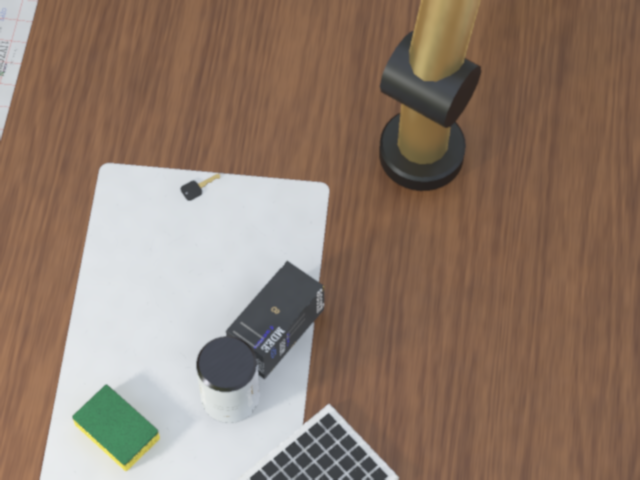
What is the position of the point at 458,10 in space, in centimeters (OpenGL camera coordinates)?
(16.4, 27.1, -188.9)

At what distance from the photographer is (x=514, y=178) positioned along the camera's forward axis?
7.160 feet

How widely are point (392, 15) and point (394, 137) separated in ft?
0.75

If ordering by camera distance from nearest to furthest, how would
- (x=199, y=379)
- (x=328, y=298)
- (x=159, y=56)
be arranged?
(x=199, y=379), (x=328, y=298), (x=159, y=56)

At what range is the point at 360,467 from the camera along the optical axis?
1973 millimetres

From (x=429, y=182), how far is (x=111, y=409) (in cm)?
52.2

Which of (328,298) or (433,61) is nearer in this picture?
(433,61)

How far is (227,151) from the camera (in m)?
2.20

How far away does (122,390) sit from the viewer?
6.673 feet

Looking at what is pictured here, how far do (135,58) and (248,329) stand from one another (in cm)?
49.1

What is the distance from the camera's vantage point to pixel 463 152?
216.2 centimetres

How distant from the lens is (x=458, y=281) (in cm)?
210.9

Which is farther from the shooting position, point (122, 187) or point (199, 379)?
point (122, 187)

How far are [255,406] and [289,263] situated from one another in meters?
0.19

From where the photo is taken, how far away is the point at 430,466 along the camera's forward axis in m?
1.99

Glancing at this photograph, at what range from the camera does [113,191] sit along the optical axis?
2.17 meters

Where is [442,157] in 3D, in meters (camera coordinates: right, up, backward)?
(0.165, 0.111, -2.156)

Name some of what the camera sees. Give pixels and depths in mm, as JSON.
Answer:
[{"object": "key", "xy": [196, 187], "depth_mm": 2168}, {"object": "sponge", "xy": [116, 427], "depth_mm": 1981}]
